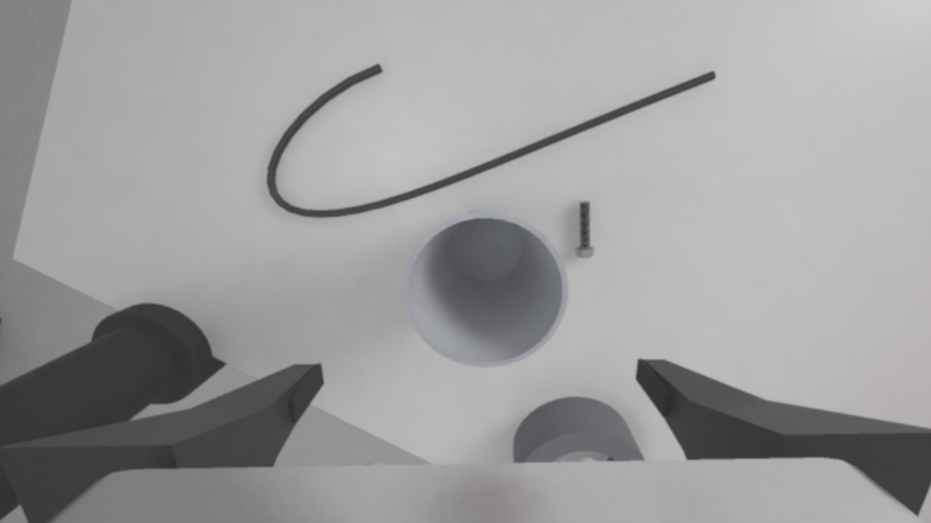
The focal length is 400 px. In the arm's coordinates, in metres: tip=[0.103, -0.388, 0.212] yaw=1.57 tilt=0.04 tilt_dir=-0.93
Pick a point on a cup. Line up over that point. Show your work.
Cup: pixel (485, 288)
Spot straight below the gripper: (486, 242)
Error right in the image ≈ 0.000 m
Error up in the image ≈ -0.034 m
Image right, in the arm's axes = (cos(yaw), sin(yaw)) = (cos(1.57), sin(1.57)) = (0.001, 1.000)
Image up, in the arm's axes = (-sin(yaw), cos(yaw)) = (-1.000, 0.001)
Move = error right * image right + error up * image up = 0.000 * (0.001, 1.000) + (-0.034) * (-1.000, 0.001) = (0.034, 0.000) m
New position = tip + move = (0.103, -0.388) + (0.034, 0.000) = (0.137, -0.388) m
Length of the move = sqrt(0.034^2 + 0.000^2) = 0.034 m
Lined up before the move (within 0.02 m)? 0.034 >= 0.02, so no
